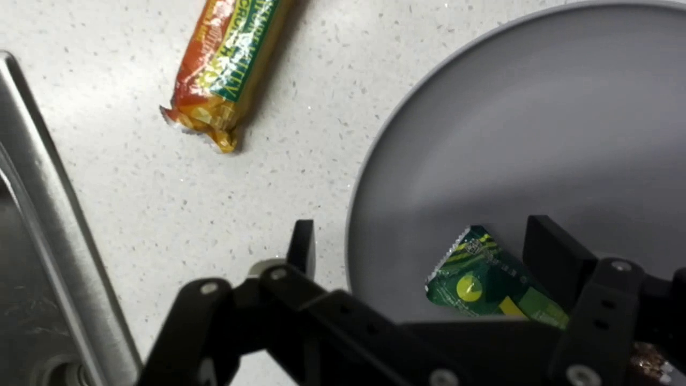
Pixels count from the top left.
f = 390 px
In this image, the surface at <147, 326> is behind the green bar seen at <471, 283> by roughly 51 millimetres.
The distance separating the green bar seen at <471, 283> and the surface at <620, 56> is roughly 142 millimetres.
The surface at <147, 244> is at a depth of 260 millimetres.
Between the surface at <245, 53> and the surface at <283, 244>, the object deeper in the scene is the surface at <283, 244>.
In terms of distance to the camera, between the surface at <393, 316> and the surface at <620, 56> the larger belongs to the surface at <393, 316>.
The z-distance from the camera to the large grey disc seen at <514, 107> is 215 millimetres.
